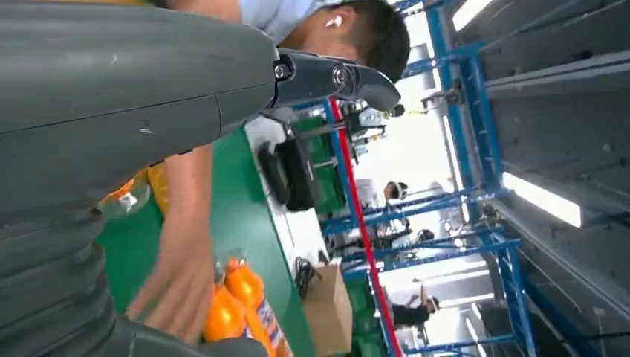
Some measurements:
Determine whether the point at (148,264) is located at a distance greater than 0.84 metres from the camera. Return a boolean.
False
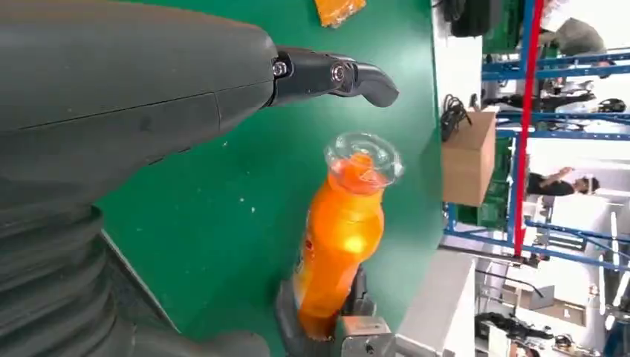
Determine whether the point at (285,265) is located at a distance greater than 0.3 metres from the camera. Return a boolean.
True
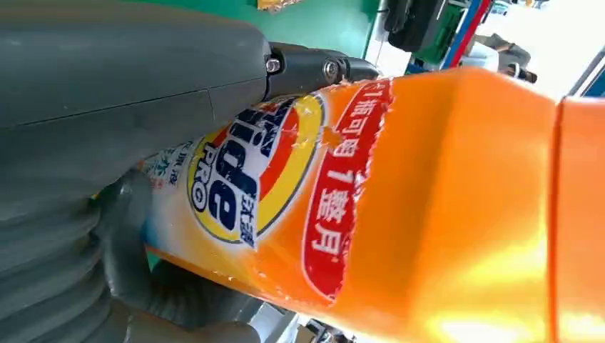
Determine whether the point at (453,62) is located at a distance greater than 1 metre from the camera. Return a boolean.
True
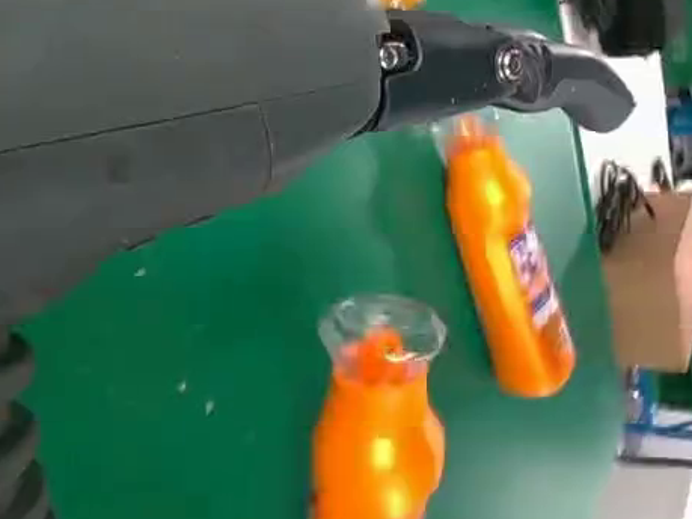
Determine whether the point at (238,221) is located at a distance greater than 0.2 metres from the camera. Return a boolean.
True
